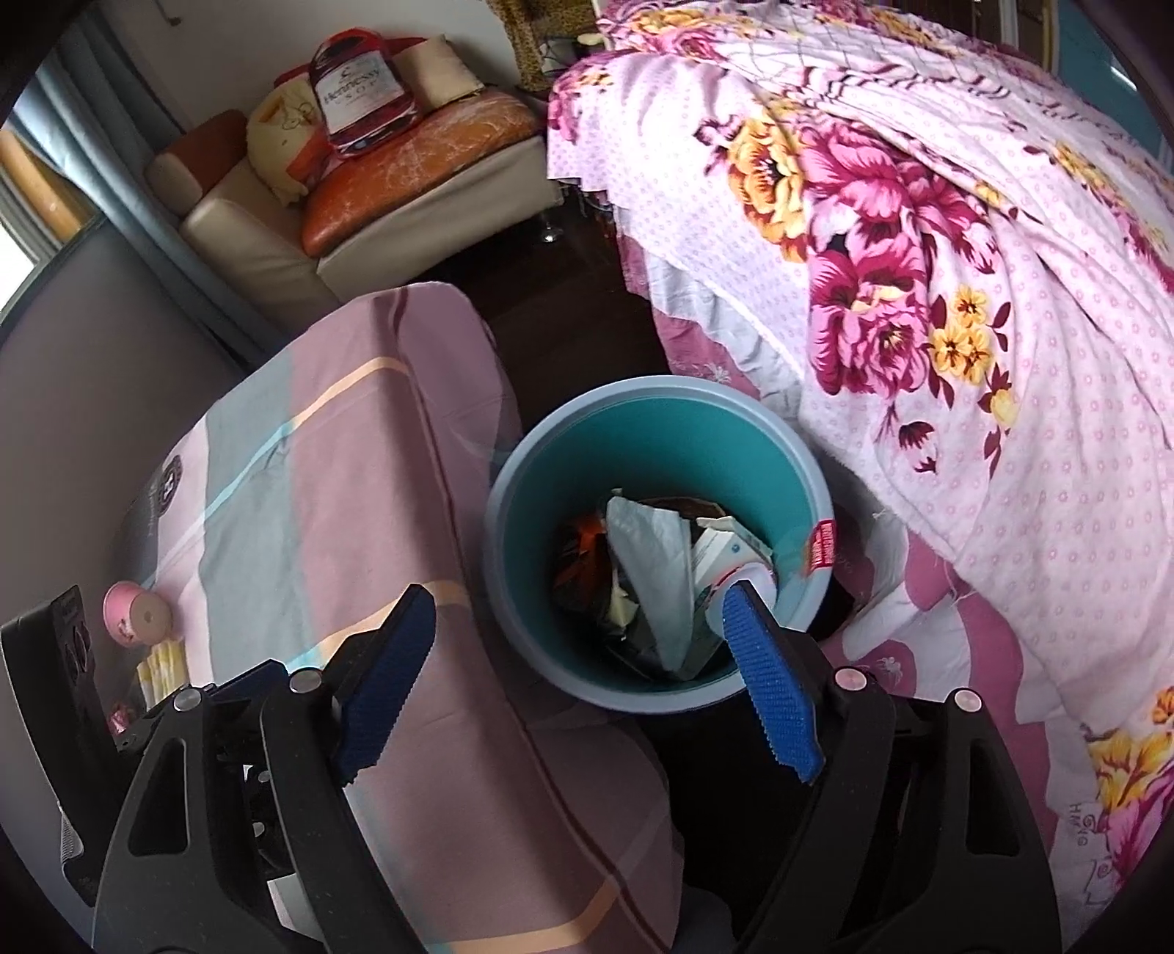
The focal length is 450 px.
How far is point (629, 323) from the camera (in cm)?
98.1
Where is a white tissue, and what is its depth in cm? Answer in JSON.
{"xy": [657, 566], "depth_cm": 35.4}
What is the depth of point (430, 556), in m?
0.258
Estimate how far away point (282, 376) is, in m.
0.388
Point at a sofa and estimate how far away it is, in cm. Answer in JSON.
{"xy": [382, 199], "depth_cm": 83.4}
